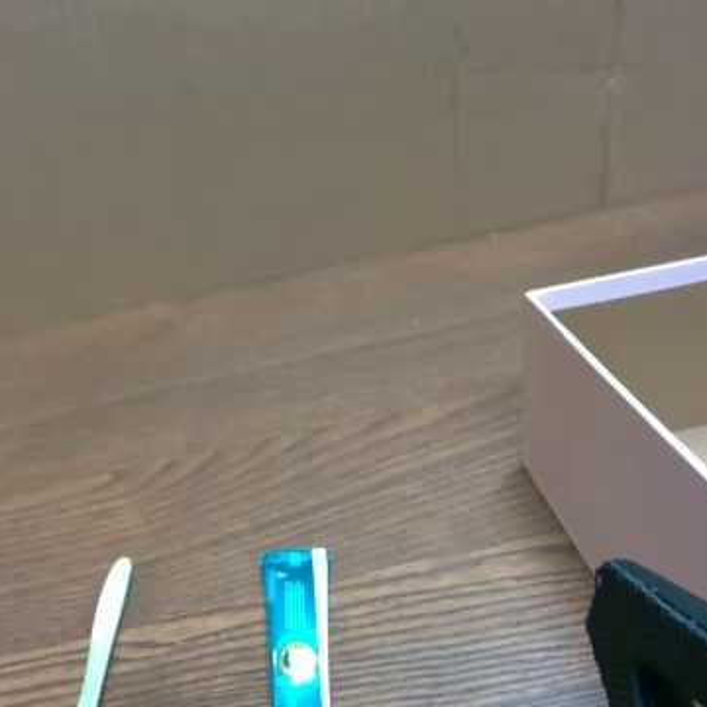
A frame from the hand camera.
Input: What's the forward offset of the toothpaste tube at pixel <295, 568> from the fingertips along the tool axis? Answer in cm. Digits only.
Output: 15.5
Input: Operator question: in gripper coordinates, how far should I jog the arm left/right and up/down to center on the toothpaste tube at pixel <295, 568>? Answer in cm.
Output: right by 0.6 and down by 15.0
